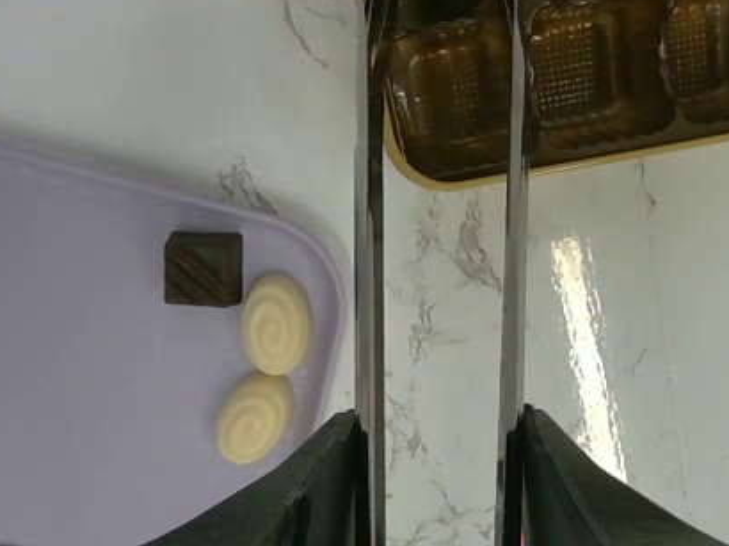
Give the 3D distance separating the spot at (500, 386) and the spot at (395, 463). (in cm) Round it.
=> 6cm
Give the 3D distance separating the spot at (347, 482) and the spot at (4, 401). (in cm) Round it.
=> 22cm
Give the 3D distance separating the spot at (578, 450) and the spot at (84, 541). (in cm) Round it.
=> 25cm
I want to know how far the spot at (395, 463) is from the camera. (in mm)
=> 289mm
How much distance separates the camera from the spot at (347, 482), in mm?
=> 120mm
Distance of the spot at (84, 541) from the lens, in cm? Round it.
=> 30cm
